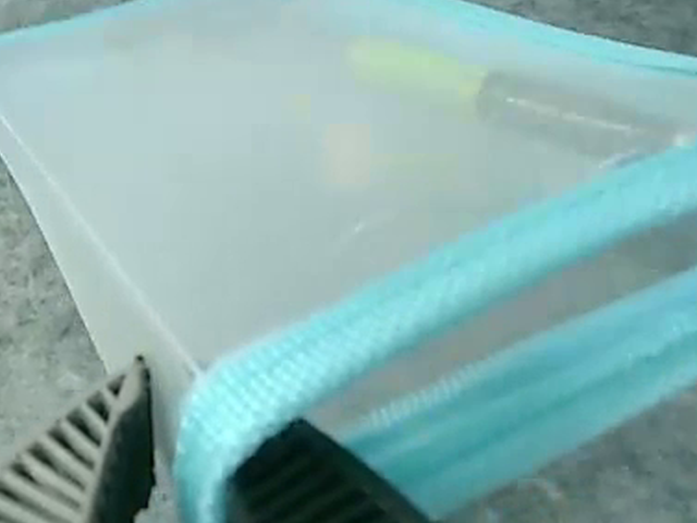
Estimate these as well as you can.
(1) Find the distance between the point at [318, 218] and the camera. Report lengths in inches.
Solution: Roughly 7.7 inches from the viewpoint.
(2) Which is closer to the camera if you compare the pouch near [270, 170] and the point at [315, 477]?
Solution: I'd say the point at [315, 477].
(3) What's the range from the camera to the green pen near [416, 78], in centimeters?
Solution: That's 23.3 centimeters.
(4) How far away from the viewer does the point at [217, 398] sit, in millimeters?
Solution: It's 101 millimeters away.
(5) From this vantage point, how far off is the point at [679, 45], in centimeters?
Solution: Looks like 27.7 centimeters.
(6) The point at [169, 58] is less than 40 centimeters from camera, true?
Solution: yes
